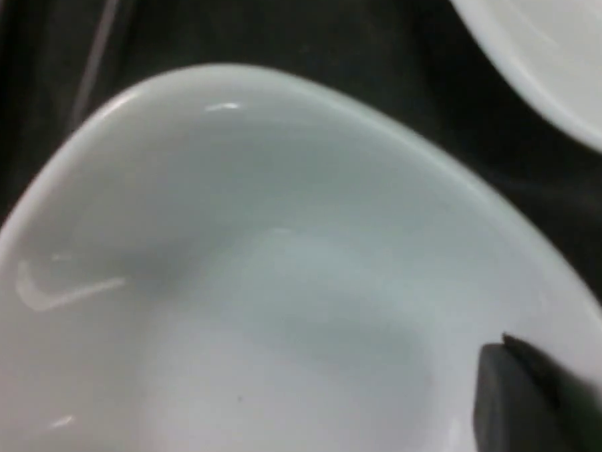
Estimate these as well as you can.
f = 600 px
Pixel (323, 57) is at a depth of 0.146 metres.
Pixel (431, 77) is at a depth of 0.143 metres.
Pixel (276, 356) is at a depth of 0.151 metres.
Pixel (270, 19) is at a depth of 0.147 metres.
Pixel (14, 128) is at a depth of 0.158 metres.
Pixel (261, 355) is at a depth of 0.151 metres.
